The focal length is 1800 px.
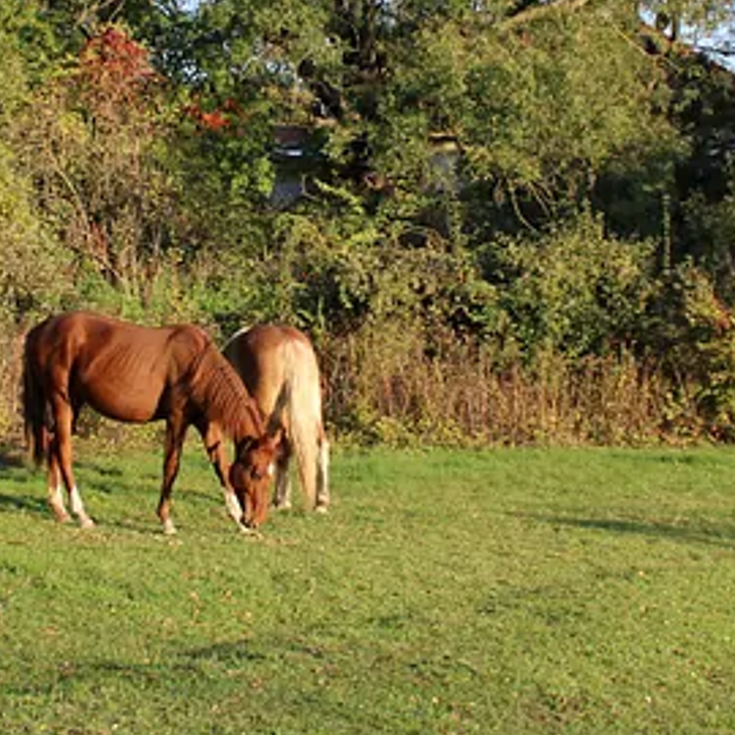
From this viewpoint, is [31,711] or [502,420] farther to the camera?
[502,420]

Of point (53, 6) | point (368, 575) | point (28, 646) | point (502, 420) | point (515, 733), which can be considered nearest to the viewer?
point (515, 733)

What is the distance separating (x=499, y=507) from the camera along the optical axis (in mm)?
16459

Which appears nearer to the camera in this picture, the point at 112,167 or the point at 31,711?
the point at 31,711

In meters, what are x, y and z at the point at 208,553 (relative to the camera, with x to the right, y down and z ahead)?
(-1.15, 1.34, 13.05)

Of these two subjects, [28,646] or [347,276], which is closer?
[28,646]

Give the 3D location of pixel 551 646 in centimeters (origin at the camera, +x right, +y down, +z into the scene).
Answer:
(99, 150, 990)

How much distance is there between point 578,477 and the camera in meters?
19.1

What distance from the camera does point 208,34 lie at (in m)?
28.1

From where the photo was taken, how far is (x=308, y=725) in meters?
8.02

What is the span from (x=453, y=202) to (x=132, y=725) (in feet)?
65.5

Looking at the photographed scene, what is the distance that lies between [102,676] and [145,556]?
389 centimetres

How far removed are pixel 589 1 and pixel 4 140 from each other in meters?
9.77

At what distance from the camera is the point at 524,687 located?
29.4 ft

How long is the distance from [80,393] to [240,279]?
10.2 meters

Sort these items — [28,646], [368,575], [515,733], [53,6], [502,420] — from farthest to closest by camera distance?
[53,6] → [502,420] → [368,575] → [28,646] → [515,733]

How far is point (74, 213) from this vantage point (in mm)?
25086

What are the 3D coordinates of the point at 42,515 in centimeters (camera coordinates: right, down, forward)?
(-264, 120, 1466)

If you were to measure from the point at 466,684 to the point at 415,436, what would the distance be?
1251 cm

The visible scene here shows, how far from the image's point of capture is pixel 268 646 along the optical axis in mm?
9845

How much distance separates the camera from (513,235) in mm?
27653

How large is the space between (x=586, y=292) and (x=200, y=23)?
8186mm

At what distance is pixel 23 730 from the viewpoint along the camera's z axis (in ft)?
25.4
